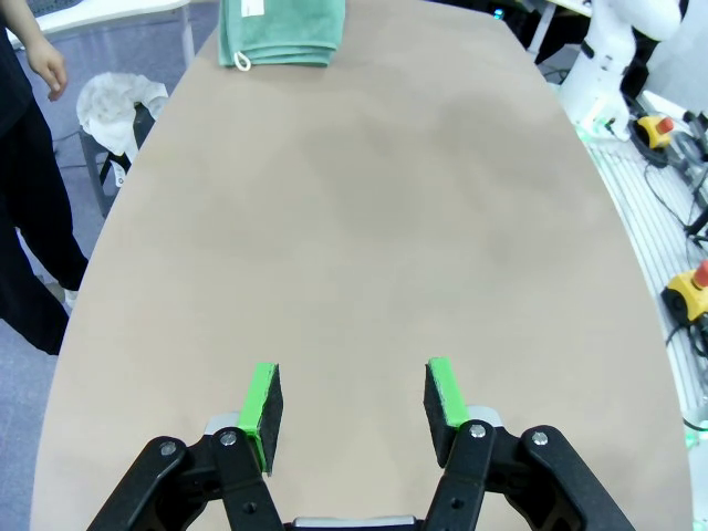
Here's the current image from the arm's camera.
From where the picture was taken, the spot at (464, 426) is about 10.3cm away.
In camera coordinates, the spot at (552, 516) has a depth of 8.1cm.
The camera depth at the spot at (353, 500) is 24.9cm.
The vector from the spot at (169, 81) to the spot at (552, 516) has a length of 247.2cm.
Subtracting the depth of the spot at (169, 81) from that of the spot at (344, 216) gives -157.9cm.
